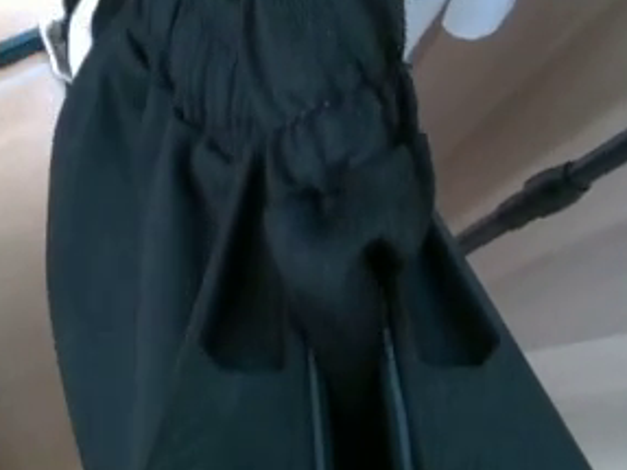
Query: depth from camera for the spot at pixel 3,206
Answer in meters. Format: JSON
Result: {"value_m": 1.254}
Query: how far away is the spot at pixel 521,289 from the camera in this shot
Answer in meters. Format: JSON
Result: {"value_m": 1.056}
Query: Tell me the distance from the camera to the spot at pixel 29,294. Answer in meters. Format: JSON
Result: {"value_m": 1.225}
